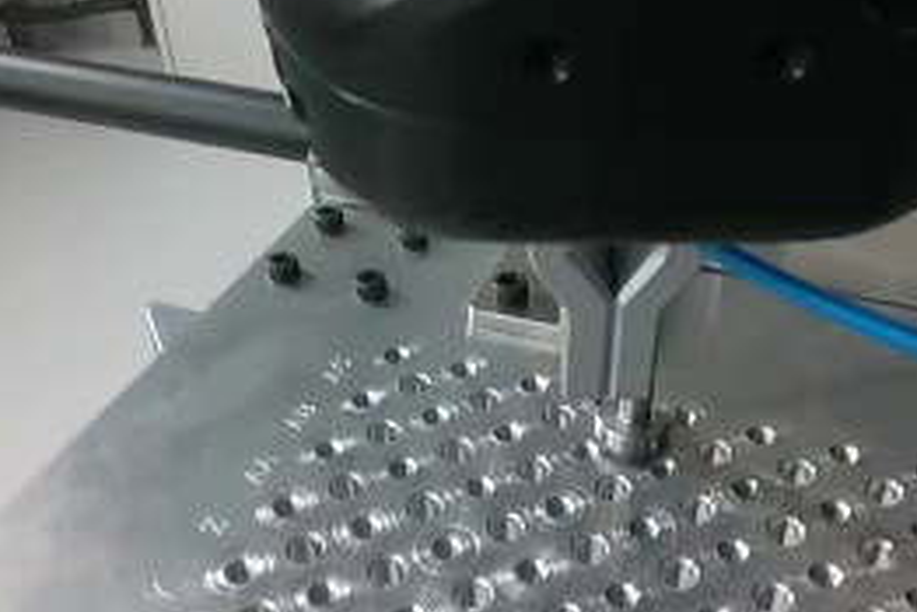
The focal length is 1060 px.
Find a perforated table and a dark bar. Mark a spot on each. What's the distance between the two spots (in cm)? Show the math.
Perforated table: at (470, 561), depth ~ 23.3 cm
Dark bar: at (33, 89), depth ~ 51.2 cm
Gap in the image plane ~ 27.6 cm
Depth gap = 51.2 - 23.3 = 27.9 cm
Distance = sqrt(gap in the image plane**2 + depth gap**2) = sqrt(27.6**2 + 27.9**2) = 39.2 cm
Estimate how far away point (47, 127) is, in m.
1.876
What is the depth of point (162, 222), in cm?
162.9
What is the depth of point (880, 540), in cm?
23.9
